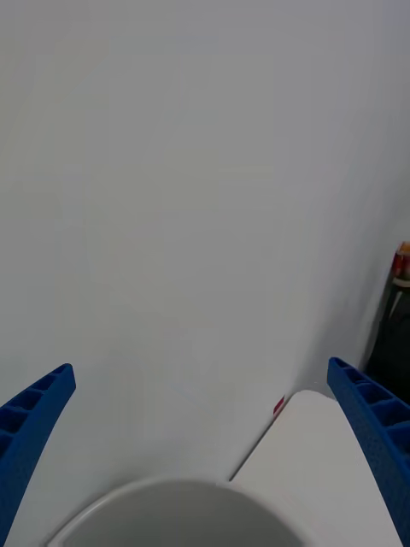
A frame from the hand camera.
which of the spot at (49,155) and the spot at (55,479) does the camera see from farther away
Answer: The spot at (55,479)
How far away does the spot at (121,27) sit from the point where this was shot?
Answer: About 15.6 cm
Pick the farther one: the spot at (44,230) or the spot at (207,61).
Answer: The spot at (207,61)
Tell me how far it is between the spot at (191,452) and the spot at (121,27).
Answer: About 36.8 cm
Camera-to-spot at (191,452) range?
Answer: About 35.8 cm
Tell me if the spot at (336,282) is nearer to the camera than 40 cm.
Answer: No
